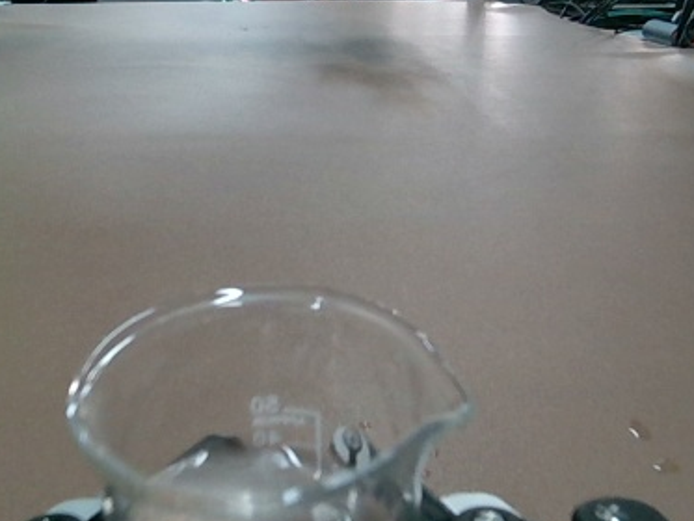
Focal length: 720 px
| camera range gap pixel column 486, row 201 over pixel column 369, row 250 | 5 centimetres. |
| camera depth of pixel column 475, row 350 | 23 centimetres. |
| pixel column 19, row 194 depth (from camera) | 36 centimetres. |
